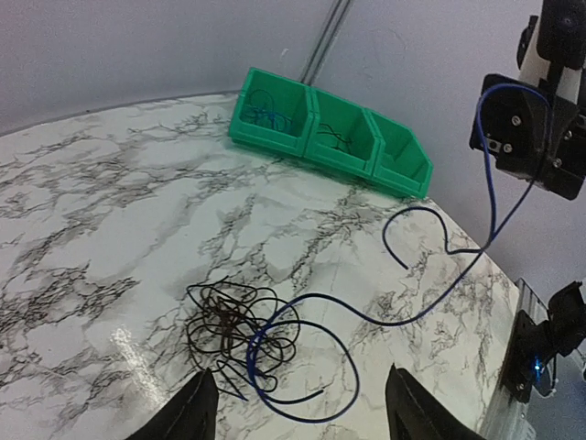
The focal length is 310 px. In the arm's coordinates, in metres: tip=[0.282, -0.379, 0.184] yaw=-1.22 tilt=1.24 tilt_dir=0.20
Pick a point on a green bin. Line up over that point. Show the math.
Green bin: pixel (302, 147)
Spot straight below the gripper: (220, 432)
Offset right in the image ≈ 0.060 m
Offset up in the image ≈ 0.385 m
Image right, in the arm's axes = (cos(yaw), sin(yaw)) = (cos(-1.22), sin(-1.22)) = (0.344, -0.939)
Image up, in the arm's axes = (-sin(yaw), cos(yaw)) = (0.939, 0.344)
Move = offset right * image right + offset up * image up = 0.060 * (0.344, -0.939) + 0.385 * (0.939, 0.344) = (0.382, 0.076) m
Goal = tip + move = (0.282, -0.379) + (0.382, 0.076) = (0.664, -0.303) m
Length of the move = sqrt(0.382^2 + 0.076^2) = 0.389 m
Lined up to begin with (within 0.02 m)? 0.389 >= 0.02, so no
